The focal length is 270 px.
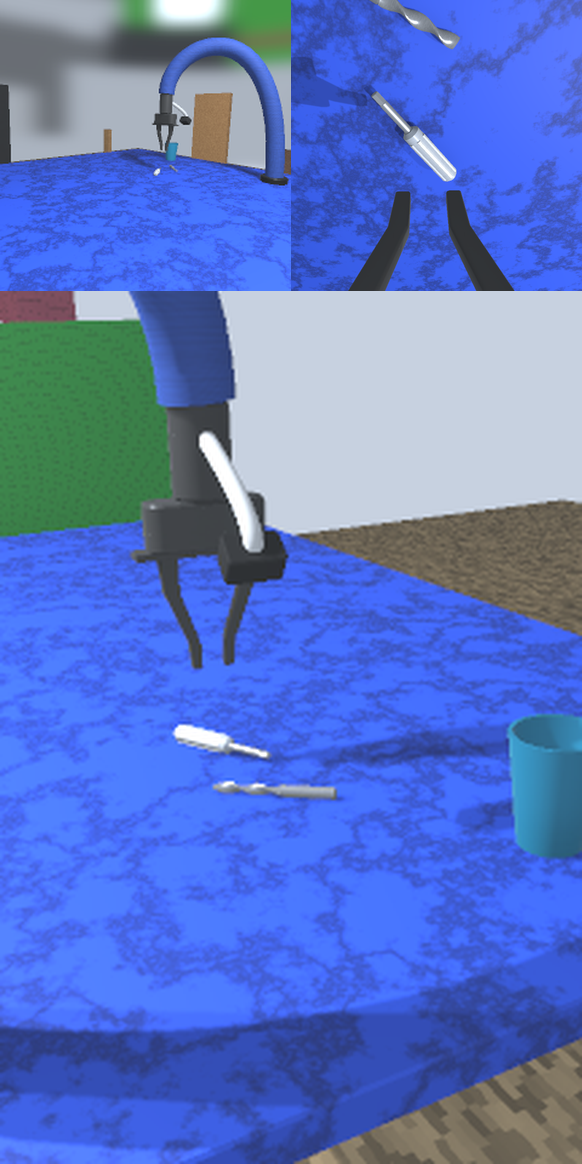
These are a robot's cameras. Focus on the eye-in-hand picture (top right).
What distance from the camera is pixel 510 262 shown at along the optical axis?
0.357 meters

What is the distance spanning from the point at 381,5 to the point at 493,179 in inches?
7.12

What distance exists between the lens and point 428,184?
0.877 feet

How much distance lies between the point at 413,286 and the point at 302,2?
368 mm

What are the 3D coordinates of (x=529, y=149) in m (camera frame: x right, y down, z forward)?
(0.083, 0.004, 0.247)

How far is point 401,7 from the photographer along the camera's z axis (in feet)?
0.541

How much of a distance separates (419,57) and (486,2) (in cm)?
5.6

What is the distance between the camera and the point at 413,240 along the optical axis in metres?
0.321

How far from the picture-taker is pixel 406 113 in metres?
0.219

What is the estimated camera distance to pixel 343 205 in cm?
28.0

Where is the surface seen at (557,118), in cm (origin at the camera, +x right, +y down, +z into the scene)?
(9.9, -2.3, 22.8)

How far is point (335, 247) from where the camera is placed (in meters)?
0.324

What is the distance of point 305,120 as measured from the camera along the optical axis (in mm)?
218

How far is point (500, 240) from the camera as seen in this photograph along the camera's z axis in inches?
12.89

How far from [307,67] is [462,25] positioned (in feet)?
0.375

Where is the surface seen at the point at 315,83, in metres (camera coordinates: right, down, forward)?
(-0.091, -0.047, 0.200)
